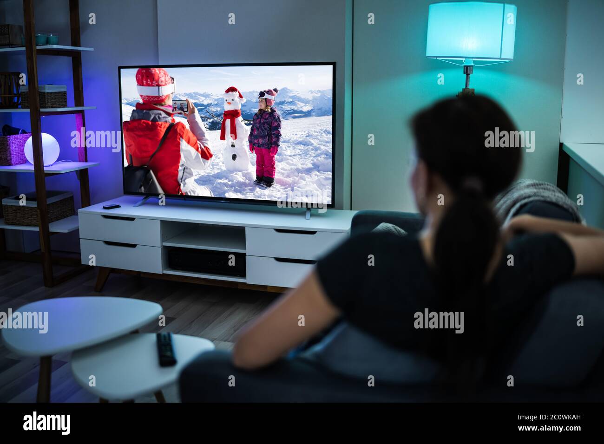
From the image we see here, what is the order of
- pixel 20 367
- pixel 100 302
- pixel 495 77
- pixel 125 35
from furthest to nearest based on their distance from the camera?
pixel 125 35
pixel 495 77
pixel 20 367
pixel 100 302

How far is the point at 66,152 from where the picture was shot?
4.10m

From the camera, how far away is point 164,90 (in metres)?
3.39

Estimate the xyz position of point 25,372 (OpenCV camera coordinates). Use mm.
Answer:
(-1267, 689, 2477)

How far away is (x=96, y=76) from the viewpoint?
12.8ft

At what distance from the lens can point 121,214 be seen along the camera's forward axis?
3.39 meters

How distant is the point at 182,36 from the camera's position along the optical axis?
355 cm

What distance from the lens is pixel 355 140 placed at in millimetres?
3363

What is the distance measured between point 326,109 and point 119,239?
1.55 m

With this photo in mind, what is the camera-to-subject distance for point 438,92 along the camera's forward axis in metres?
3.15

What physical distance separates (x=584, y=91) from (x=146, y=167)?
105 inches

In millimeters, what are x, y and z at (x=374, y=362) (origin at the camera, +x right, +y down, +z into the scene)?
(147, 286, 1099)

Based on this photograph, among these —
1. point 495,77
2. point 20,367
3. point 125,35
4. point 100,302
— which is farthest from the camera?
point 125,35

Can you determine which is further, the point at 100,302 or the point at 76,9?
the point at 76,9

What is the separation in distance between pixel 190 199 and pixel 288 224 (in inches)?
31.3

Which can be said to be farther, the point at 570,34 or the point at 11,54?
the point at 11,54

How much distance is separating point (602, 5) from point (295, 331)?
9.14 feet

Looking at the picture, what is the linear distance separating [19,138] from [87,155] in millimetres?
461

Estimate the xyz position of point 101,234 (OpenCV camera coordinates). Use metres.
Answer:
(-1.30, 0.08, 3.50)

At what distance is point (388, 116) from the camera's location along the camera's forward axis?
10.7 feet

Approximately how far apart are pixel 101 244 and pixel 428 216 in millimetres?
2959

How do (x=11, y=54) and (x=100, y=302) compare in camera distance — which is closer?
(x=100, y=302)

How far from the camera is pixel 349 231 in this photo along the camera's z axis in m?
2.99
